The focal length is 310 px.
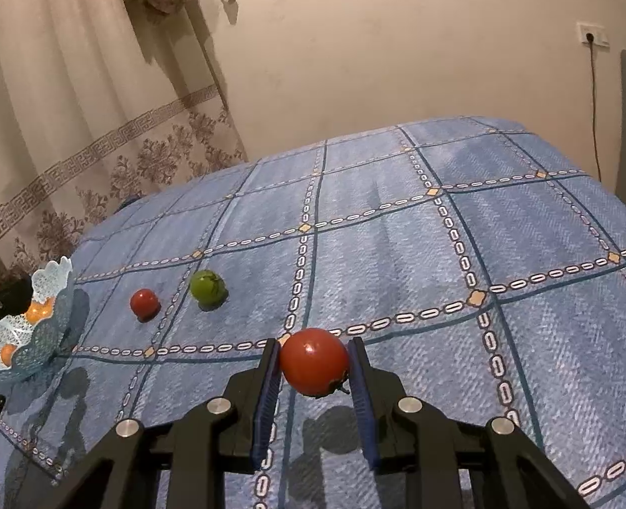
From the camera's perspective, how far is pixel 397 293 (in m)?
0.20

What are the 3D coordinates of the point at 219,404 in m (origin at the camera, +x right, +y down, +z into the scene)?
(-0.026, 0.040, 0.074)

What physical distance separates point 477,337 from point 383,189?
0.19m

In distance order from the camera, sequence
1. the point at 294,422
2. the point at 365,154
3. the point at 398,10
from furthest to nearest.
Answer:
the point at 398,10
the point at 365,154
the point at 294,422

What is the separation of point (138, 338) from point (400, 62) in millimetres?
1077

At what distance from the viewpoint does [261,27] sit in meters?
0.87

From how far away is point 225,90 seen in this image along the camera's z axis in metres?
1.03

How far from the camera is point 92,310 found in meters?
0.30

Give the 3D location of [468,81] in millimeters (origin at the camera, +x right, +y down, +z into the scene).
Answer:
(544, -618, 864)

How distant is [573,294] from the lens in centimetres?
14.0

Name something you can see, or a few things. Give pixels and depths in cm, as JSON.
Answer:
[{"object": "basket", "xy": [50, 273], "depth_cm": 33.3}, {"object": "green tomato", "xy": [206, 286], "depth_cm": 23.9}, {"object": "small red tomato", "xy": [144, 303], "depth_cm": 25.5}]

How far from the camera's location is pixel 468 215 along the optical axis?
23.0 centimetres

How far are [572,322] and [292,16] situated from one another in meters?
1.14

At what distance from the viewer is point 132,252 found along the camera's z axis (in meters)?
0.37

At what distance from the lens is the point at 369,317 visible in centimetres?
19.1

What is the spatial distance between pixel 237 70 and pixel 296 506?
4.007 feet

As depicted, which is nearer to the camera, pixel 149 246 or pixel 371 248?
pixel 371 248

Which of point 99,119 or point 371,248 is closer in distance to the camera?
point 371,248
